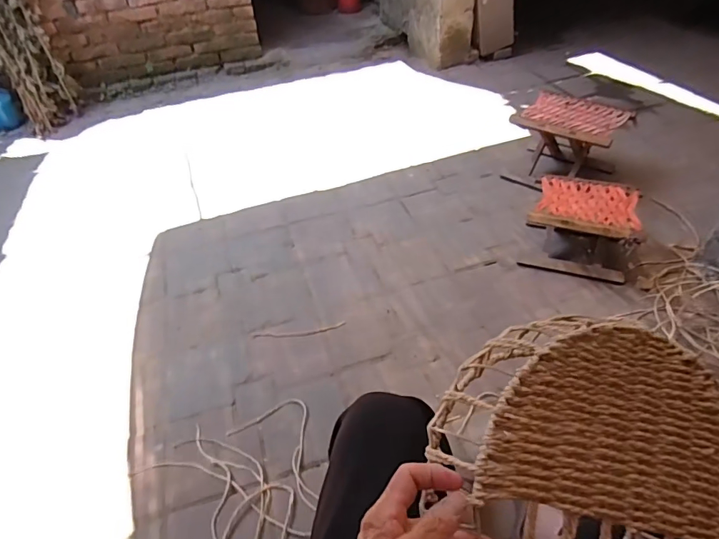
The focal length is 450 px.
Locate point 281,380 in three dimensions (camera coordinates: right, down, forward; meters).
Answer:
(-0.190, 0.270, 1.090)

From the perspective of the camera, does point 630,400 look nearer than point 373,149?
Yes

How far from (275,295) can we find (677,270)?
3.828 ft

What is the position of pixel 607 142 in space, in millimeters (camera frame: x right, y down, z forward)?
(783, -402, 1434)

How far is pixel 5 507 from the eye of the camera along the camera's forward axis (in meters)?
1.095

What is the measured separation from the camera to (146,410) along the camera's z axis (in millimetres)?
1062

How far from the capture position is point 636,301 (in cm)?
123.0

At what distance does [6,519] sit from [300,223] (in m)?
1.143

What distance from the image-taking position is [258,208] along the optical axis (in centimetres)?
170.2

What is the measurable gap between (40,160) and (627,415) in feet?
8.235

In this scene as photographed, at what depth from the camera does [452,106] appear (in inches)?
91.03

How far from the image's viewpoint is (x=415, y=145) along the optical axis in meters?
2.051

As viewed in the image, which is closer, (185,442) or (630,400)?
(630,400)

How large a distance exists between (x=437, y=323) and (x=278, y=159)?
1156 millimetres

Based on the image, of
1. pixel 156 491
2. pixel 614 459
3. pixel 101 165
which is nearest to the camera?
pixel 614 459

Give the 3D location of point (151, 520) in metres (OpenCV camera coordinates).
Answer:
(-0.407, 0.492, 0.868)

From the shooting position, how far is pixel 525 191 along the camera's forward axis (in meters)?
1.648

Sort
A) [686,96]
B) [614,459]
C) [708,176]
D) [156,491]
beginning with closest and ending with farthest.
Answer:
[614,459], [156,491], [708,176], [686,96]

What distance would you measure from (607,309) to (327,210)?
952mm

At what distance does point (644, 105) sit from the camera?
2309mm

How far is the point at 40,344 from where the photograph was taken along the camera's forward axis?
137.6cm

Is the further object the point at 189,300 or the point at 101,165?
the point at 101,165

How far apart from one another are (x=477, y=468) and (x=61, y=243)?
5.851 feet
